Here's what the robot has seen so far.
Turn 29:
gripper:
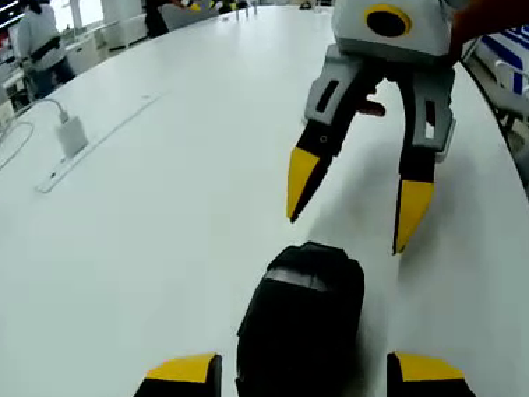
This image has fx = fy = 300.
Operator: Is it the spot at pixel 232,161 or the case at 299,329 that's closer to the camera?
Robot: case at 299,329
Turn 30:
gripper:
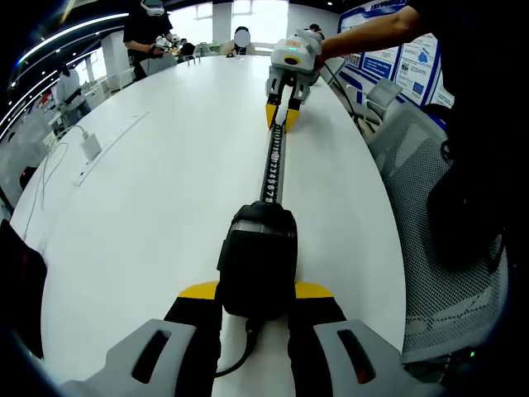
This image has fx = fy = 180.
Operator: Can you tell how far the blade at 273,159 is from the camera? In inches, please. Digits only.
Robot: 10
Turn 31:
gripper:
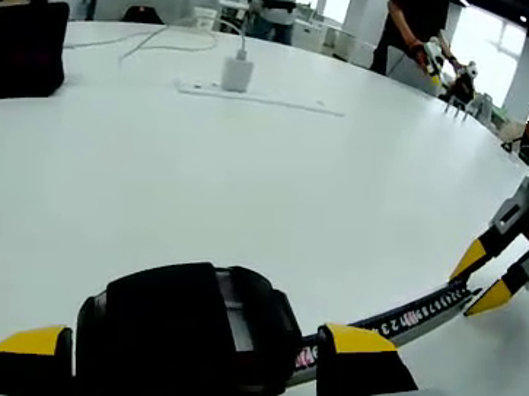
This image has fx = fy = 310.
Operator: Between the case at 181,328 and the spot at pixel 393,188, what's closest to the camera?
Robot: case at 181,328
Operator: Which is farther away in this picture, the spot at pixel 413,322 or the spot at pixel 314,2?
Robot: spot at pixel 314,2
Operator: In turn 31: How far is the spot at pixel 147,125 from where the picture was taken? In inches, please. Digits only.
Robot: 13
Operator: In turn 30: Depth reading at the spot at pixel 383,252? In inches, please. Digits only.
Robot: 7
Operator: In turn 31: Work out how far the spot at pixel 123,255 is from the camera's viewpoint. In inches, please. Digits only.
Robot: 7
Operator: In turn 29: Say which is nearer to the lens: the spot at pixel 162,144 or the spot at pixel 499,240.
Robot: spot at pixel 499,240
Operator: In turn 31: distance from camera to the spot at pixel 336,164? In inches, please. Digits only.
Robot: 15
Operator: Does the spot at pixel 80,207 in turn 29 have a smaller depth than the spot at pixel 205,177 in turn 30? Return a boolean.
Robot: false
